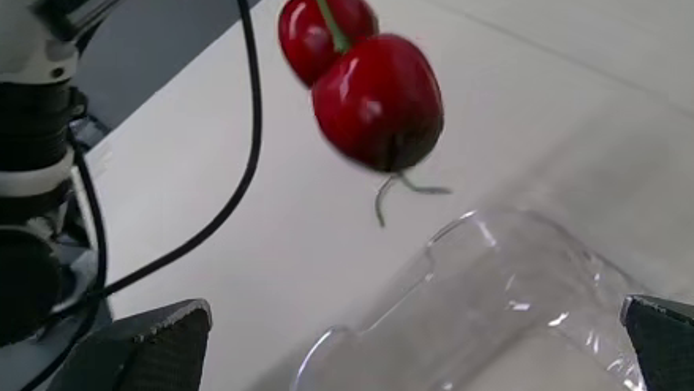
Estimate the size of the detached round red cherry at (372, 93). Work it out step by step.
Real size: about 3.0 cm
Endpoints: (338, 59), (430, 151)
Size in pixels = sqrt((430 - 338)^2 + (151 - 59)^2) = 130 px
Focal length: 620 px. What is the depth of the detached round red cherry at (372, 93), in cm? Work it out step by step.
Depth = focal length * real size / size in pixels = 620 * 3.0 / 130 = 14.3 cm
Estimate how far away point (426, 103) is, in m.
0.140
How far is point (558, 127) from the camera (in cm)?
39.2
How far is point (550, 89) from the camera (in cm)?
41.5
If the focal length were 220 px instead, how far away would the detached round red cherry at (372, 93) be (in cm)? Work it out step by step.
Depth = focal length * real size / size in pixels = 220 * 3.0 / 130 = 5.1 cm
